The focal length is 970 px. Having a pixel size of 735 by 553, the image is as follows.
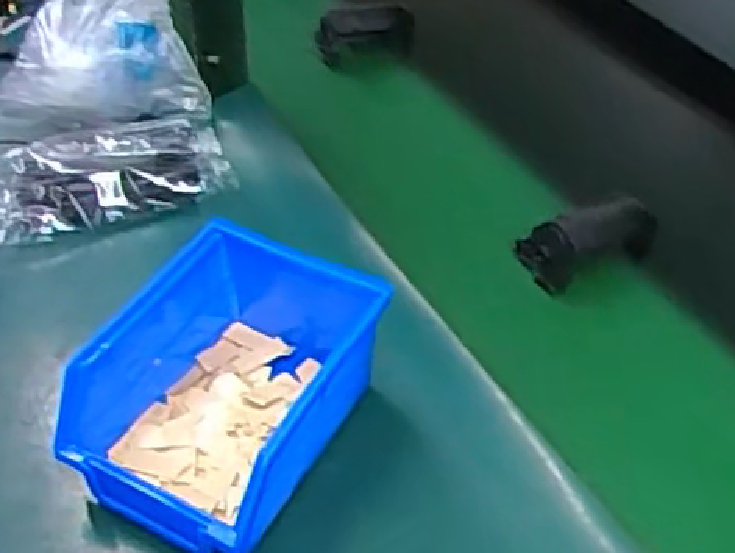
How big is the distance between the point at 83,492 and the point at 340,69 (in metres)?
0.407

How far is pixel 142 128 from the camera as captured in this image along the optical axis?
65.9cm

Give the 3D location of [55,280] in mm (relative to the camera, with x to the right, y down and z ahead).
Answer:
(-200, 3, 620)

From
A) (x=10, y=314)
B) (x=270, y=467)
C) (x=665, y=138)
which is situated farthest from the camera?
(x=665, y=138)

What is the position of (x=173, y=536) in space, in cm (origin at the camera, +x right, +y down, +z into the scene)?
(-8.8, 11.8, 44.1)

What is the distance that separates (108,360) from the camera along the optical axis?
48.7 cm

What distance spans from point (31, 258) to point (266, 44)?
0.275m

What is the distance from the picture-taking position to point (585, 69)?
798 millimetres

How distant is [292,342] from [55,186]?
0.632 ft

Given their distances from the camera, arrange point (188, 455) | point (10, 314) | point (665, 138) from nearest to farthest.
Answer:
point (188, 455)
point (10, 314)
point (665, 138)

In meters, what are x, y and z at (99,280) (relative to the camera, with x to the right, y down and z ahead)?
(-0.174, 0.003, 0.627)

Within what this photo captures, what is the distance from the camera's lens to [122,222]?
61.4 centimetres

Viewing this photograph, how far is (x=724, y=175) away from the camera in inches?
27.40

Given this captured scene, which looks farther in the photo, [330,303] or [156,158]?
[156,158]

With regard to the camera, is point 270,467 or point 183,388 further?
point 183,388

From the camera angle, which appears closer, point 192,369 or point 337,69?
point 192,369

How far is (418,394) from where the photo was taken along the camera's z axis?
1.680ft

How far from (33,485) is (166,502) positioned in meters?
0.087

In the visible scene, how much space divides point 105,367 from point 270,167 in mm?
222

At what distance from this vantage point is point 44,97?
2.156 feet

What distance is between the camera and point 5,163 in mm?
623

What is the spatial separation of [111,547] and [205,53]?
1.143 feet

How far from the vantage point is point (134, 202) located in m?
0.614
